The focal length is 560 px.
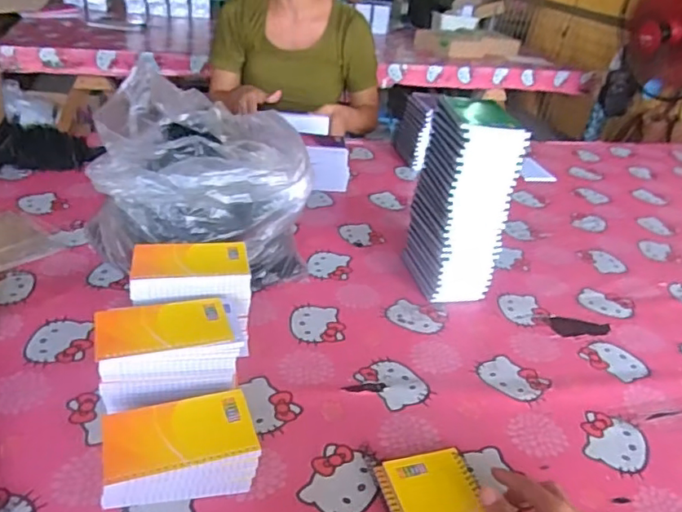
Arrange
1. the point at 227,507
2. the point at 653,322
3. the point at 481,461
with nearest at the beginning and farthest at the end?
the point at 227,507 → the point at 481,461 → the point at 653,322

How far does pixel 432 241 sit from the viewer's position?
2.684 ft

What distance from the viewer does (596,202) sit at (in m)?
1.27

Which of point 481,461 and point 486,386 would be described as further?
point 486,386

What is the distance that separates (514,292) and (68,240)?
2.362 feet

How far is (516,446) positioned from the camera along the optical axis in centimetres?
61.3

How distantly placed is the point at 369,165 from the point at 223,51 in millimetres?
552

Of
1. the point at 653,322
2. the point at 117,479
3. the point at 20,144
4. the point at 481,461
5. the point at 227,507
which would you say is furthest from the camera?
the point at 20,144

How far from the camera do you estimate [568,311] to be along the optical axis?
85.8cm

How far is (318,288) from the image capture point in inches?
33.03

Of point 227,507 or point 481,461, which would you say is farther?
point 481,461

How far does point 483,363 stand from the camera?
2.397ft

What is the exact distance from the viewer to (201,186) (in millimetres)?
678

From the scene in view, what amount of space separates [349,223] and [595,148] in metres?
0.94

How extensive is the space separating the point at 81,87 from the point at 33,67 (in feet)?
0.58

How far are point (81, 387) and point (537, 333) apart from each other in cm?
59.6

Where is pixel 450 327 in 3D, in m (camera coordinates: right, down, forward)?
(0.156, 0.102, 0.793)

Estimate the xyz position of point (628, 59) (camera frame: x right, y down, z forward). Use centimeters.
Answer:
(122.4, -83.9, 236.9)

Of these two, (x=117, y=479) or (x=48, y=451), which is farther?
(x=48, y=451)

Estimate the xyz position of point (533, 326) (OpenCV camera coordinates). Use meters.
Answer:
(0.280, 0.103, 0.808)

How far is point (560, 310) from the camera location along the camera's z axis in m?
0.86

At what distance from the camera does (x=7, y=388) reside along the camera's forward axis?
0.61 m

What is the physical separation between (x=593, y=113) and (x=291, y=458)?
2591 millimetres
